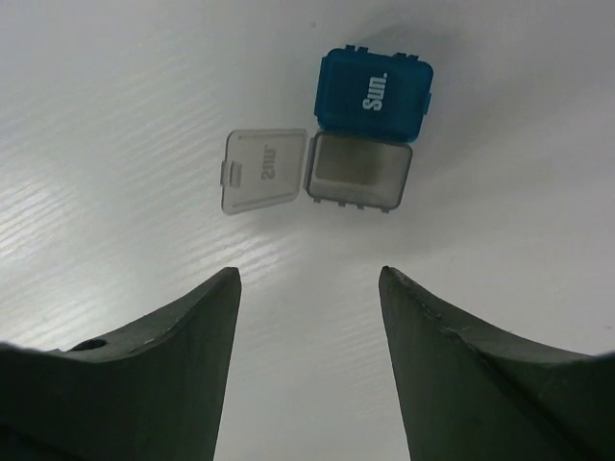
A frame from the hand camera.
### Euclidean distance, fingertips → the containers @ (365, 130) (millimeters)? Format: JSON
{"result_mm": 60}

